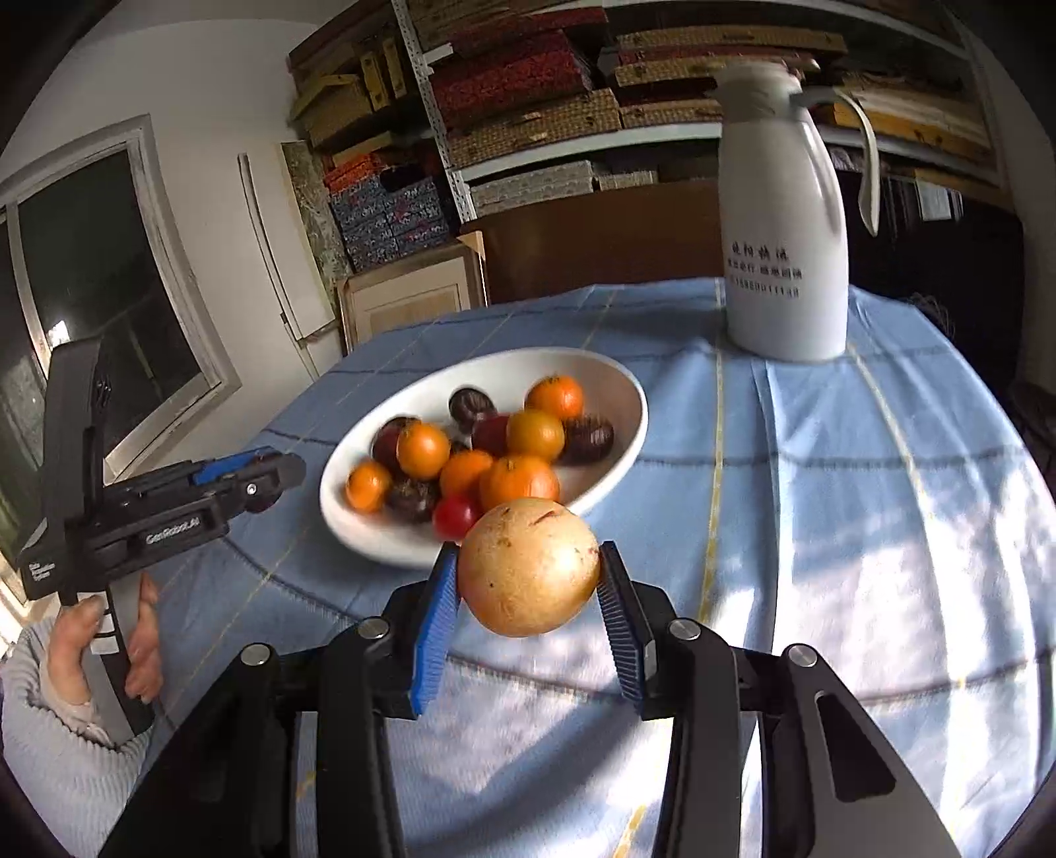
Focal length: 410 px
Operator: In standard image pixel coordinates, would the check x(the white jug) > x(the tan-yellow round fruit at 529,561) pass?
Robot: Yes
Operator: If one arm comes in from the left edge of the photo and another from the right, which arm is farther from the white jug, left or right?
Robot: Left
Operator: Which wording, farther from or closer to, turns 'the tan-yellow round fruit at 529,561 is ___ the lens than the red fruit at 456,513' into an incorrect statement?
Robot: Farther from
